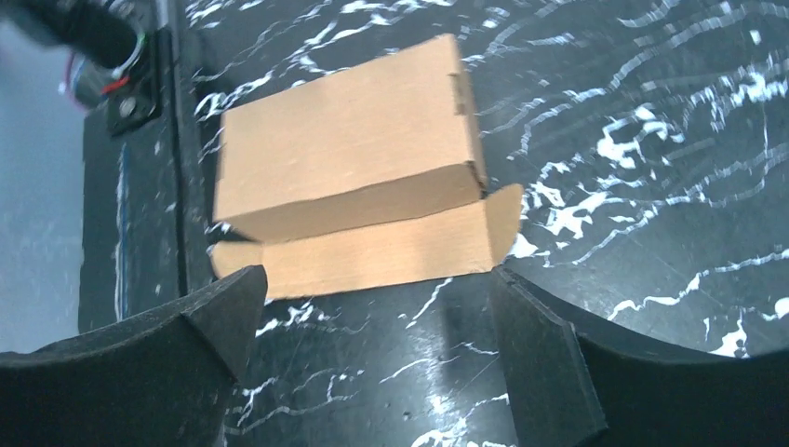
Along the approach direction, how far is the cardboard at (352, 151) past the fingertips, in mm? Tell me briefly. The cardboard at (352, 151): 118 mm.
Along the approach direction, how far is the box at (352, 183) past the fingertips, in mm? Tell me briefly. The box at (352, 183): 98 mm.
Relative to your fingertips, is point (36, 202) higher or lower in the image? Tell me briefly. Point (36, 202) is higher in the image.
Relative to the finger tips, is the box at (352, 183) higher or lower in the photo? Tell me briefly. In the photo, the box at (352, 183) appears higher than the finger tips.
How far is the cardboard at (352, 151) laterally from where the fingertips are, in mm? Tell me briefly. About 18 mm left, I think.
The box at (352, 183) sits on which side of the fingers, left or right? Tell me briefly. Left for the box at (352, 183).
